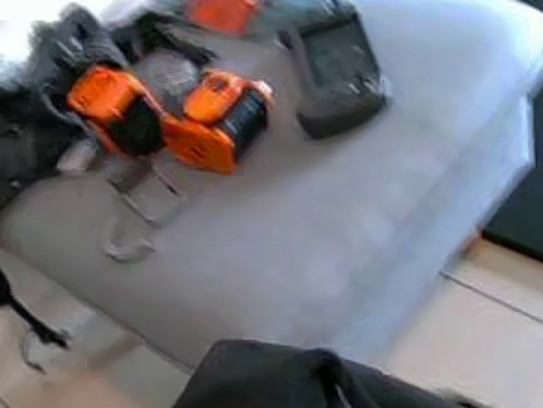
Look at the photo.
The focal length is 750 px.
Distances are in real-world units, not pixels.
As the crow flies, pixel (60, 93) to pixel (143, 325) is 13.1 in.
The camera is separated from pixel (165, 215) by 28.9 in.
Between pixel (165, 215) and pixel (54, 13), the distance is 16.4 in.
